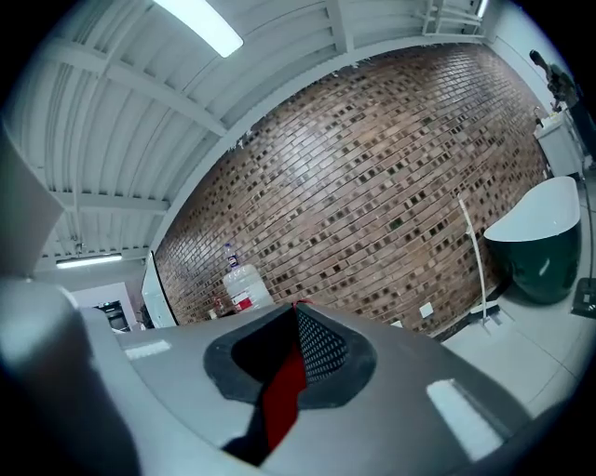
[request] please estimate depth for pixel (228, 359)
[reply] 45 millimeters
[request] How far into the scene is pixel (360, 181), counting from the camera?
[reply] 859 millimeters
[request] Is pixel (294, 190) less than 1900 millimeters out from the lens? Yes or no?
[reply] Yes
